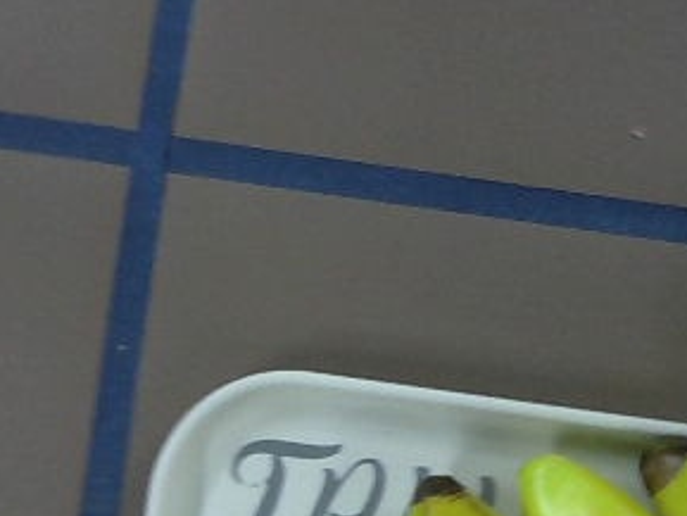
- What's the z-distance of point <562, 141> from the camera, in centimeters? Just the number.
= 29.3
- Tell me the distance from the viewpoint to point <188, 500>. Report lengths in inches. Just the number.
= 10.9
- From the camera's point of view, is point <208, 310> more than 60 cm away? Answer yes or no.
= No
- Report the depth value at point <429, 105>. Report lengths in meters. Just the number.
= 0.296
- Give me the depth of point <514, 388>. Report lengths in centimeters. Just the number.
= 28.4
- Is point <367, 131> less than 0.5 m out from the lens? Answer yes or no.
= Yes
